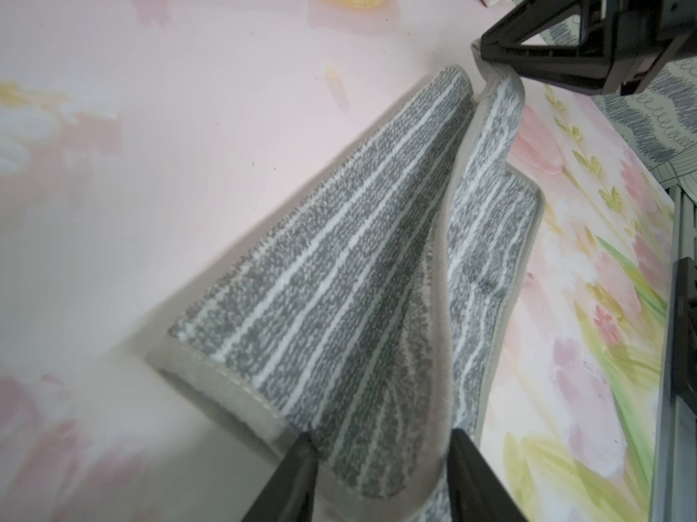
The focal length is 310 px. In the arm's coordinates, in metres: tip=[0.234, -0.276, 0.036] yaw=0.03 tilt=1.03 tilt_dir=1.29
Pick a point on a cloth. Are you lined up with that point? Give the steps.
Cloth: at (343, 338)
Where the gripper would land, going straight down: (356, 447)
Gap right in the image ≈ -0.008 m
Gap up in the image ≈ 0.036 m
Image right, in the arm's axes = (cos(yaw), sin(yaw)) = (cos(0.03), sin(0.03)) = (1.000, 0.030)
Image up, in the arm's axes = (-sin(yaw), cos(yaw)) = (-0.030, 1.000)
Move = gap right × image right + gap up × image up = -0.008 × (1.000, 0.030) + 0.036 × (-0.030, 1.000) = (-0.009, 0.036) m
Target = tip + move = (0.234, -0.276) + (-0.009, 0.036) = (0.225, -0.240) m
Distance to move = √((-0.009)² + 0.036²) = 0.037 m
Lined up (within 0.02 m)? 0.037 ≥ 0.02, so no
